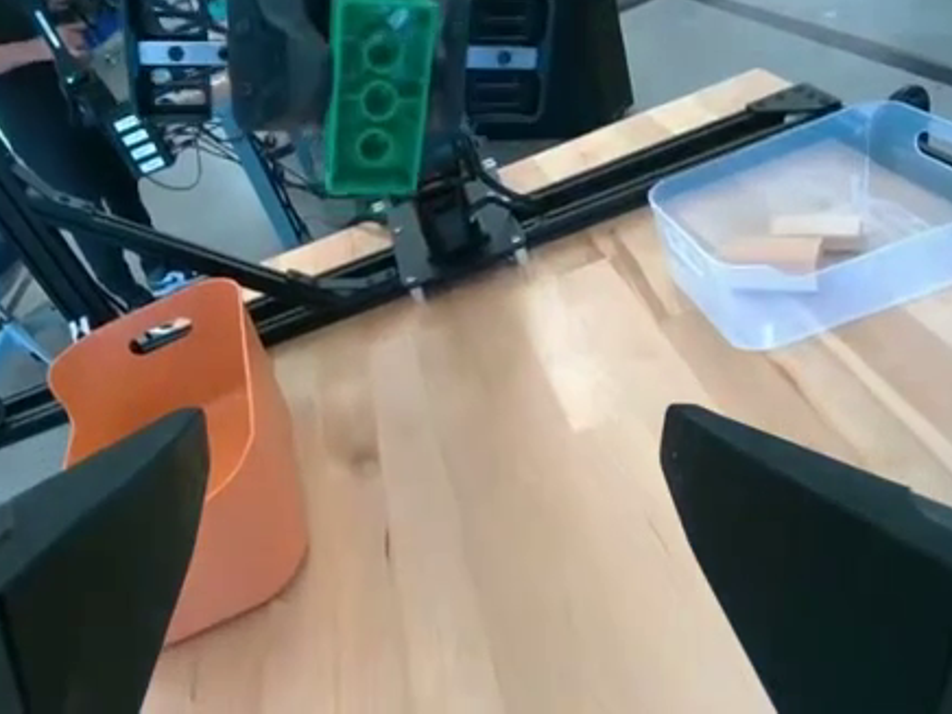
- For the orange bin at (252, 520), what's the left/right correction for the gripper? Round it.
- left by 9 centimetres
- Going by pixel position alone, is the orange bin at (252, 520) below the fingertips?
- yes
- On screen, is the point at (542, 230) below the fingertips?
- no
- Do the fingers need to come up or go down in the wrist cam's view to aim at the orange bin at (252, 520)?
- down
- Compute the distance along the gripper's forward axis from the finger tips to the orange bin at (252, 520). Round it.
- 26 centimetres
